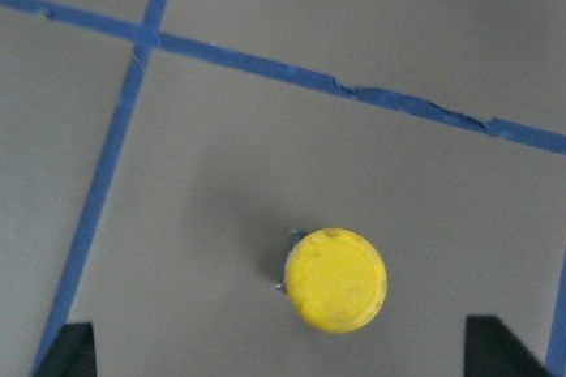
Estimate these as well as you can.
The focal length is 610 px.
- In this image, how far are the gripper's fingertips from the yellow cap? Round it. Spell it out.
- Three inches
